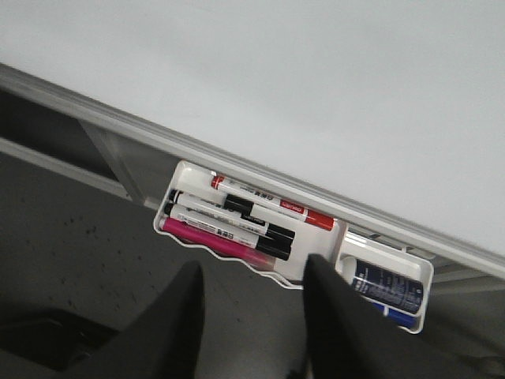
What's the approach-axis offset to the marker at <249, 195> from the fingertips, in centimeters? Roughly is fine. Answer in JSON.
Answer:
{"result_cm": 30}
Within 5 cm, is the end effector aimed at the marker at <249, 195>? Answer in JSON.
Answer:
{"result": false}
